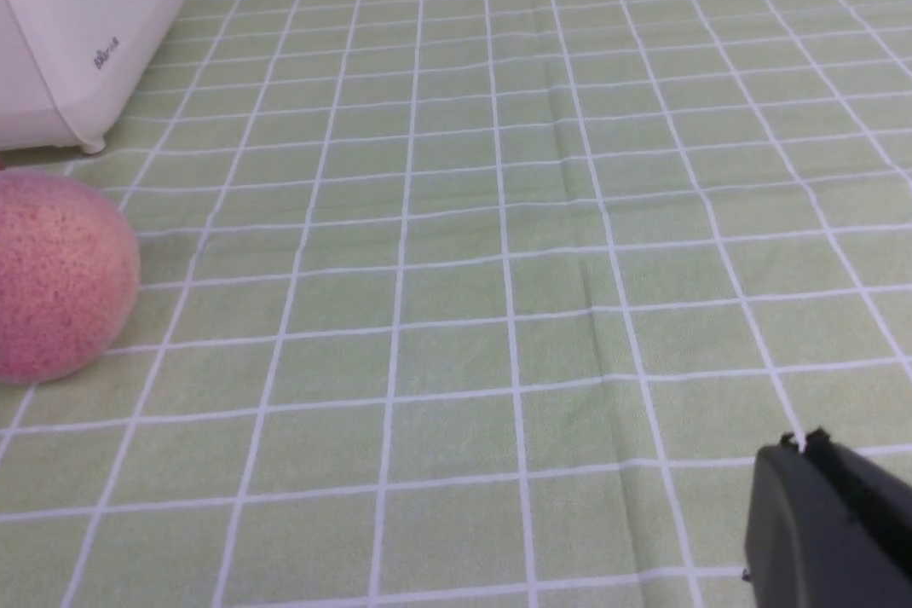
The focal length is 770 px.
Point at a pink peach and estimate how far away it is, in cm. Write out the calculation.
Pixel: (37, 244)
Opposite edges: (38, 172), (38, 381)
Size in the image = 381 - 172 = 209 px
Actual size: about 7.8 cm
Distance from the camera = focal length * actual size / size in the image = 770 * 7.8 / 209 = 28.7 cm
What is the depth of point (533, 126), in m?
0.428
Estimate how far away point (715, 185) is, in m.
0.373
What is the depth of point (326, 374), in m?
0.302
